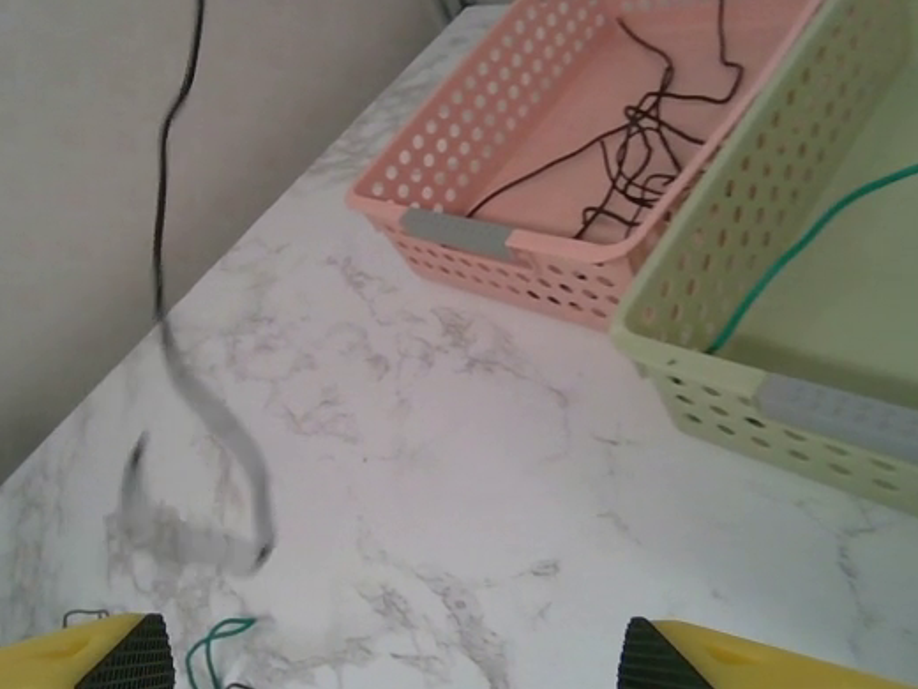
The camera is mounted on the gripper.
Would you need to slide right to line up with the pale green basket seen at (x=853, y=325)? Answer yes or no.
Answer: Yes
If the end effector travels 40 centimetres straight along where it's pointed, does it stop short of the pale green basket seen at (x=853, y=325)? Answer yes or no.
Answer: No
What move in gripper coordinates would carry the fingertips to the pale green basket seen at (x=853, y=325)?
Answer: Right by 20.5 centimetres / down by 4.0 centimetres / forward by 22.4 centimetres
